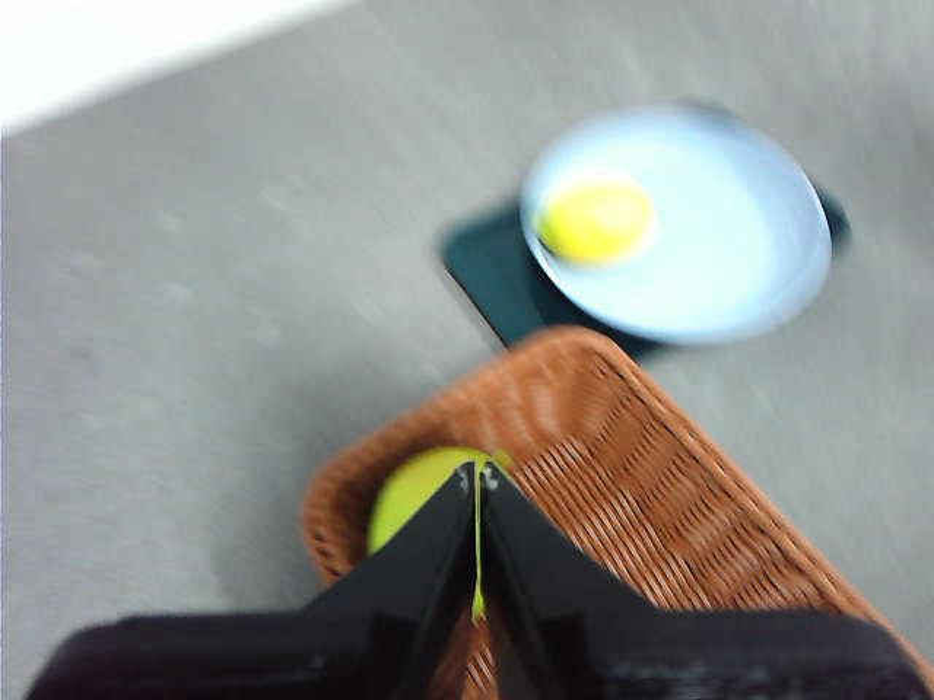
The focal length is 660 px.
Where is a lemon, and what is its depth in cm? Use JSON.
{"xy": [597, 219], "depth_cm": 44.1}
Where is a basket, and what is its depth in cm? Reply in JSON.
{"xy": [657, 481], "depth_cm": 36.0}
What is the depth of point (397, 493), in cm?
31.6
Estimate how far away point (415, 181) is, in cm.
55.0
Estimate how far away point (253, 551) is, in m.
0.387
